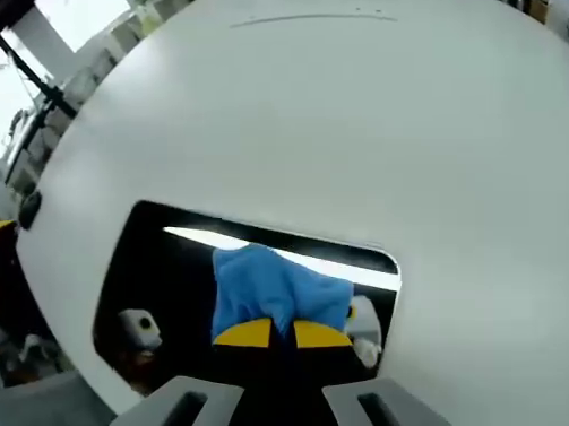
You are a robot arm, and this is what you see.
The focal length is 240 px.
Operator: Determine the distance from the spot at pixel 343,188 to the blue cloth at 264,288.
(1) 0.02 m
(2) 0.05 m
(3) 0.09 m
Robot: (3) 0.09 m
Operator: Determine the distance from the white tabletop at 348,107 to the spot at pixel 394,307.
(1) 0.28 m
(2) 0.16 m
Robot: (2) 0.16 m
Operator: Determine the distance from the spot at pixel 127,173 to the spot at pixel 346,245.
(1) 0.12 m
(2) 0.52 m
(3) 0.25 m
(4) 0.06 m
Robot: (3) 0.25 m
